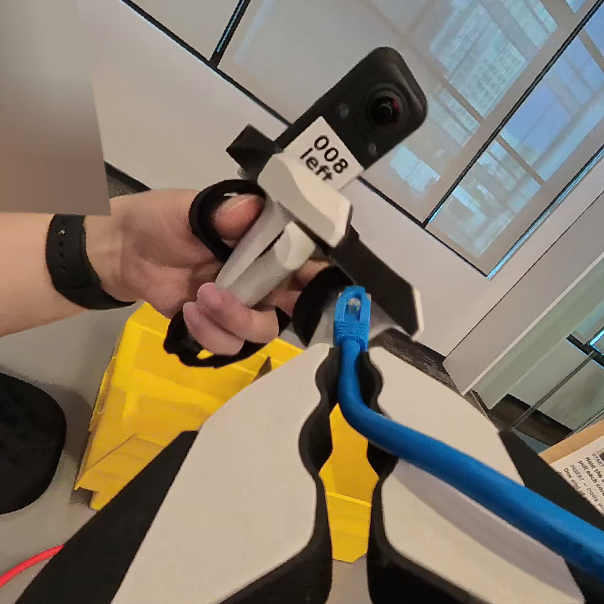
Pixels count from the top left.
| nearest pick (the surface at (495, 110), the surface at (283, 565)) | surface at (283, 565) |
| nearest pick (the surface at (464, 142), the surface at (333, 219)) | surface at (333, 219) |
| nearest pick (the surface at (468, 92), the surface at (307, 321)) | surface at (307, 321) |
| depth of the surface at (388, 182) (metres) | 3.13 |
